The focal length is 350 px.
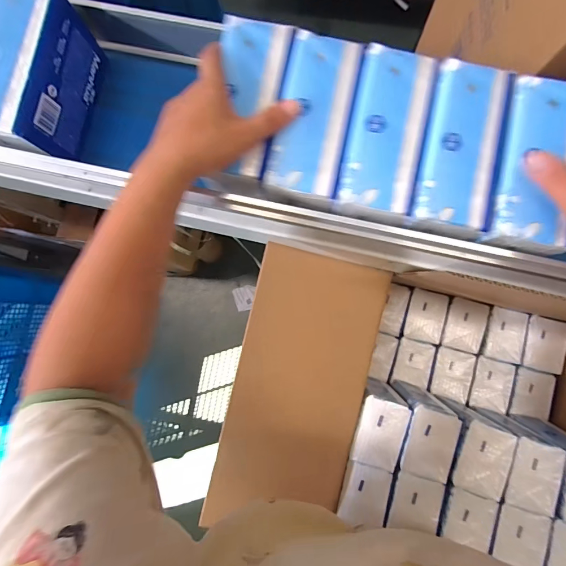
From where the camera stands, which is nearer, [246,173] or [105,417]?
[105,417]

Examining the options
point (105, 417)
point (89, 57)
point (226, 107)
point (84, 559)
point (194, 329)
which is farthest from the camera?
point (194, 329)

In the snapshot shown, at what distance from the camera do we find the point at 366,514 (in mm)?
456

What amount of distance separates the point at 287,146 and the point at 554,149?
0.217 m

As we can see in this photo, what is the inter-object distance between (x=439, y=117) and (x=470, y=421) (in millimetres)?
382

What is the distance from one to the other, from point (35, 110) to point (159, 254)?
19.4cm

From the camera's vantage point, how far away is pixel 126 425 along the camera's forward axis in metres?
0.234

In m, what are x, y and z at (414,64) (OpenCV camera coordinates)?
(0.110, -0.182, 0.291)

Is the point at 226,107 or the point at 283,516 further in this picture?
the point at 283,516

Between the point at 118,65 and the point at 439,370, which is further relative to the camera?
the point at 439,370

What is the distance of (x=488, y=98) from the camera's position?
0.286 m

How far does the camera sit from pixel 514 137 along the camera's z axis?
11.33 inches

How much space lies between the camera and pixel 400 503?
1.491ft

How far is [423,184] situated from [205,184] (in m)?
0.191

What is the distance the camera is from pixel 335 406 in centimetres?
46.1

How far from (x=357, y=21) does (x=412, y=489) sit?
1.455 m

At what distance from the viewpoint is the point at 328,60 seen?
0.296 metres

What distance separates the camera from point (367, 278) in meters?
0.457

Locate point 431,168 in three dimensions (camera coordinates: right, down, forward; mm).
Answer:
(122, -94, 285)

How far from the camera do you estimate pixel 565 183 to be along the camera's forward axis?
24.7 centimetres

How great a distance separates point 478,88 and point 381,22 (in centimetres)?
121.4

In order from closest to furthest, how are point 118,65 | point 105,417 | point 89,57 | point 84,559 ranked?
1. point 84,559
2. point 105,417
3. point 89,57
4. point 118,65

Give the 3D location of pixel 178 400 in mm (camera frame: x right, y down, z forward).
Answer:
(-360, 406, 1205)
